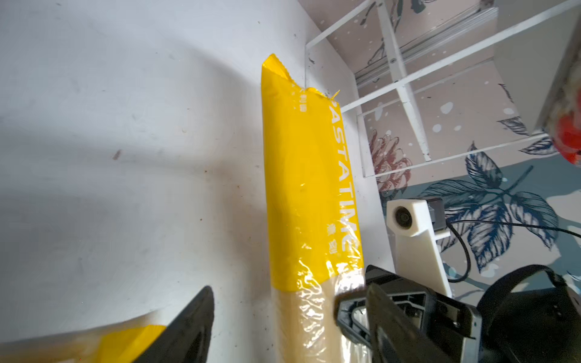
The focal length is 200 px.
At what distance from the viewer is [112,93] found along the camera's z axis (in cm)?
15.2

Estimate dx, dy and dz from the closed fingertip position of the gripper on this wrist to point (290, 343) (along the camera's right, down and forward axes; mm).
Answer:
(2, 59, 50)

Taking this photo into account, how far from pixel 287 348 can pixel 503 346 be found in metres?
0.192

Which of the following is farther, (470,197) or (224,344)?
(470,197)

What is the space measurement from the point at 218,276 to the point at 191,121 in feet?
0.456

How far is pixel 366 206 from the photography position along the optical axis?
1.802ft

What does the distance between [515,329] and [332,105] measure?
23.7cm

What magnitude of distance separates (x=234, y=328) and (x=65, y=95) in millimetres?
209

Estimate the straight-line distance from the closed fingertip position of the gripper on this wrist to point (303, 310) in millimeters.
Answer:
64

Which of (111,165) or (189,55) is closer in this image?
(111,165)

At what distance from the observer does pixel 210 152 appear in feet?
0.677

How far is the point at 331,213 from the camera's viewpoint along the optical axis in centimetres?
16.0

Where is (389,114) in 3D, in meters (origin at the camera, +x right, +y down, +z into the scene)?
(0.363, -0.212, 0.739)

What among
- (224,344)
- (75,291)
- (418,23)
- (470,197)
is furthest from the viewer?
(418,23)

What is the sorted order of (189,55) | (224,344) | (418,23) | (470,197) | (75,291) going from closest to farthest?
(75,291), (224,344), (189,55), (470,197), (418,23)

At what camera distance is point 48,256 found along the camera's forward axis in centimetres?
11.2

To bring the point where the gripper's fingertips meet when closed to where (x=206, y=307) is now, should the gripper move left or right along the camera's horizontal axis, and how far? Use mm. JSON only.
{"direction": "left", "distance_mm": 34}

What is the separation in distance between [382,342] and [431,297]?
4.95 inches

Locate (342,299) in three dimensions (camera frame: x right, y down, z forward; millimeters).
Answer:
(41, 88, 158)

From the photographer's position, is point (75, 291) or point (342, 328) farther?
point (342, 328)

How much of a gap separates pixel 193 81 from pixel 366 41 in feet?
2.190

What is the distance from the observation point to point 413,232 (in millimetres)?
190

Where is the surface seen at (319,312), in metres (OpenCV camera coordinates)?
(0.022, 0.092, 0.149)

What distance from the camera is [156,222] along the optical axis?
0.155 m

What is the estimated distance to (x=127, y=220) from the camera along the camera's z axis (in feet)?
0.466

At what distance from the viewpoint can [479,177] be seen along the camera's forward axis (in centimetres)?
57.1

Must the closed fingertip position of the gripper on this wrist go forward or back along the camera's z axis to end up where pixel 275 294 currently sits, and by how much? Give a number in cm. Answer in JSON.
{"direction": "forward", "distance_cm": 5.7}
